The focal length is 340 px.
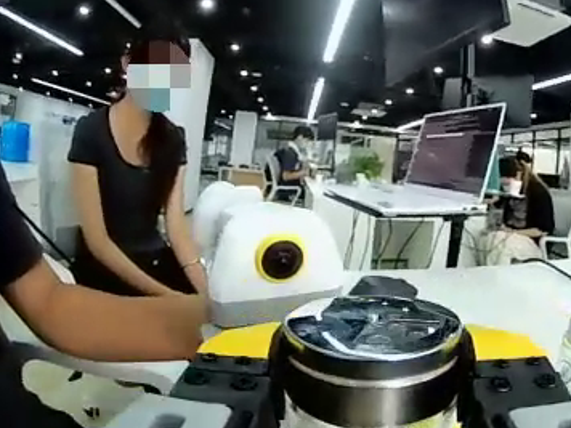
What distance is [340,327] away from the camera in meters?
0.097

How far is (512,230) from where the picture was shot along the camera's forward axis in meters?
1.796

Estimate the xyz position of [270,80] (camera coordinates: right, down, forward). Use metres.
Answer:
(-0.368, -2.482, 6.085)

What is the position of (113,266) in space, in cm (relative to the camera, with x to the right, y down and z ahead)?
(-43.1, 13.6, 75.2)

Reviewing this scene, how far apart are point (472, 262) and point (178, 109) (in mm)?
3998

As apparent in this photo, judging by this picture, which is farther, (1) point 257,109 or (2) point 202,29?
(1) point 257,109

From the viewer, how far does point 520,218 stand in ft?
6.158

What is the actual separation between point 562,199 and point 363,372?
98.74 inches

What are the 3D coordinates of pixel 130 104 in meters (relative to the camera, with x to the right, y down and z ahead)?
(-0.384, -0.241, 0.724)

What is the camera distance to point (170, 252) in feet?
3.075

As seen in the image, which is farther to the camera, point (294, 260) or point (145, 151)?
point (145, 151)

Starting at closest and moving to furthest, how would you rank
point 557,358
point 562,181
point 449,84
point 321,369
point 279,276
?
point 321,369 < point 279,276 < point 557,358 < point 449,84 < point 562,181

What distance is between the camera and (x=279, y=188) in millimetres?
3701

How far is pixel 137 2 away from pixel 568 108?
700.1 centimetres

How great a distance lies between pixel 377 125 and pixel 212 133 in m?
3.149

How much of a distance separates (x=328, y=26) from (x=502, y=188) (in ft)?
11.153

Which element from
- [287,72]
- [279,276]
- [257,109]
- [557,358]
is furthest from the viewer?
[257,109]

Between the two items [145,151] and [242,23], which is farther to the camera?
[242,23]

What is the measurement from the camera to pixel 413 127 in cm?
540.5

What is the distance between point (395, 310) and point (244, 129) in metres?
6.514

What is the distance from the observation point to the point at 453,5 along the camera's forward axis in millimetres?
595

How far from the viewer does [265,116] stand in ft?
20.799

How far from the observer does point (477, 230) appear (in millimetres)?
1961
